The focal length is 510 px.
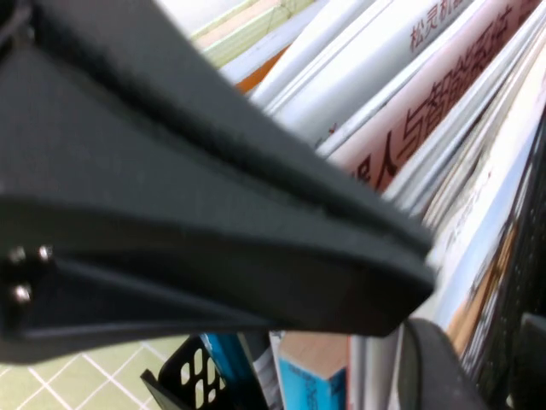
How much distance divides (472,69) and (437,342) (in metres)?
0.15

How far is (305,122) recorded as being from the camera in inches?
7.20

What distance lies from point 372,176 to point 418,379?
9.8cm

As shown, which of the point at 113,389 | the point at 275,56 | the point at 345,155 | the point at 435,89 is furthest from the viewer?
the point at 113,389

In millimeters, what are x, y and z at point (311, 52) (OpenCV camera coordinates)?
(17, -58, 188)

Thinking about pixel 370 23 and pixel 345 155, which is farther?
pixel 370 23

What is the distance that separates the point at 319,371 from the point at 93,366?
34.7 centimetres

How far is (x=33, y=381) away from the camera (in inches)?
17.91

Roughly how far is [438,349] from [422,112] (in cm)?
11.6

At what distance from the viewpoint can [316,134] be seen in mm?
188

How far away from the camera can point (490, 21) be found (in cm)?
21.1

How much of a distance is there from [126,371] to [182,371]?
4.39 inches

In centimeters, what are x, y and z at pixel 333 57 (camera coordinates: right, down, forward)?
(2.4, -5.5, 18.6)

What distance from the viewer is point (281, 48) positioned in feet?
0.87

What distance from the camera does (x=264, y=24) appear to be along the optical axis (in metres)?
0.27

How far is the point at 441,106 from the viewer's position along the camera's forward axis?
0.665 feet

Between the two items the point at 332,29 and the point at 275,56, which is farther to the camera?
the point at 275,56

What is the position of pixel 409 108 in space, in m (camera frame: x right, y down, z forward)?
(0.050, -0.036, 0.180)

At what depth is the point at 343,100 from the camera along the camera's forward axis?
193 millimetres

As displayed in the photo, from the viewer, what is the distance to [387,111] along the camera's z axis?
0.17 meters

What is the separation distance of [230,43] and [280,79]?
0.09m

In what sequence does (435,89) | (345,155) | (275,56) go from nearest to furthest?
1. (345,155)
2. (435,89)
3. (275,56)

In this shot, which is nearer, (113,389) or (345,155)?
(345,155)
